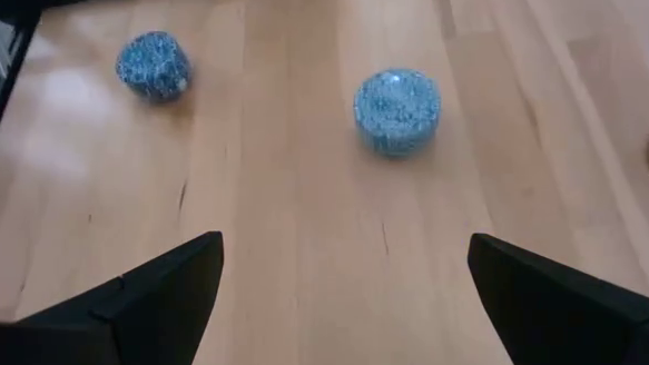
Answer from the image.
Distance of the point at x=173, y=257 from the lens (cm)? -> About 8.4 cm.
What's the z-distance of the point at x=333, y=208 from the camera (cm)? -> About 27.7 cm.
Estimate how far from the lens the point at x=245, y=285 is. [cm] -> About 26.4 cm.
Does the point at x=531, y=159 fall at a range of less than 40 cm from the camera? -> Yes.
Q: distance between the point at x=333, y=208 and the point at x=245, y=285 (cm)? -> About 8.7 cm.
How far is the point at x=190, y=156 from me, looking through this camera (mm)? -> About 321 mm.
